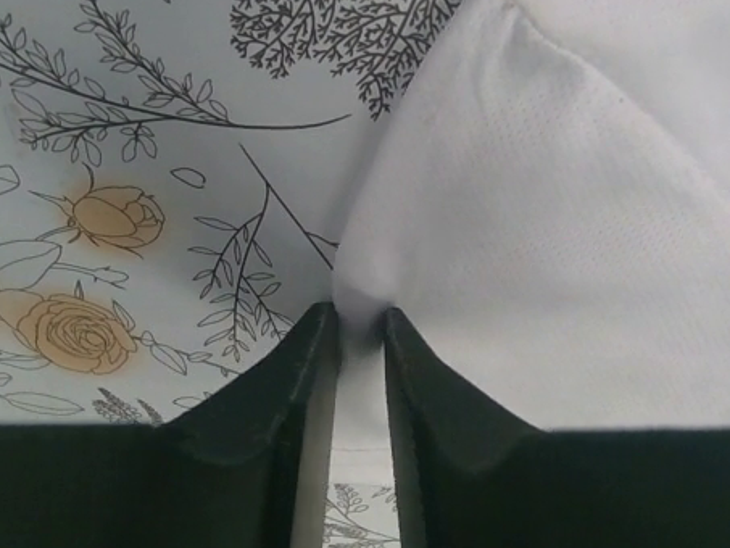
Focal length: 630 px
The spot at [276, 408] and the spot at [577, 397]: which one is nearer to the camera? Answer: spot at [276, 408]
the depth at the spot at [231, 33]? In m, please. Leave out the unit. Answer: 0.110
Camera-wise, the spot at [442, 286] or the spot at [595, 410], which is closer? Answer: spot at [442, 286]
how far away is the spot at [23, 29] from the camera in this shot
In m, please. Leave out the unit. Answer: 0.110
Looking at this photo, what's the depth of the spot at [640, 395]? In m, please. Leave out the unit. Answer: 0.164
